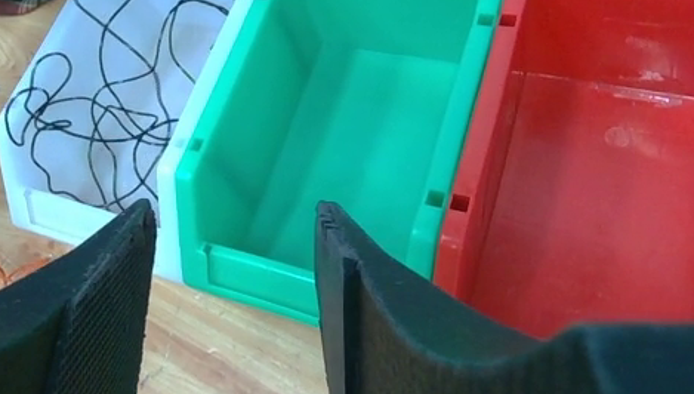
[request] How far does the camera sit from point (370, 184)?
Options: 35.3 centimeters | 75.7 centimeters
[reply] 35.3 centimeters
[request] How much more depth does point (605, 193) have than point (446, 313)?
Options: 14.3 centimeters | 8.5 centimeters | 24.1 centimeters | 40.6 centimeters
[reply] 24.1 centimeters
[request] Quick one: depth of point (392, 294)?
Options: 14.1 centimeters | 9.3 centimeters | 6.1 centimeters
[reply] 9.3 centimeters
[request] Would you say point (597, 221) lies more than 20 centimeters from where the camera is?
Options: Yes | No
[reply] Yes
